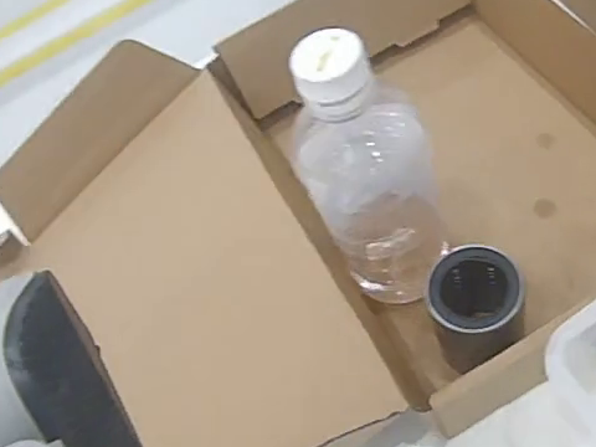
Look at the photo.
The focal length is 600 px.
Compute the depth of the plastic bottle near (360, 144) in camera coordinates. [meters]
0.269 meters
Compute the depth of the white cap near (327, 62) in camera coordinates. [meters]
0.237 meters
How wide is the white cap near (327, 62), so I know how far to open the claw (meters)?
0.031 meters
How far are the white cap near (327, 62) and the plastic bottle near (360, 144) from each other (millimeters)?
43 millimeters
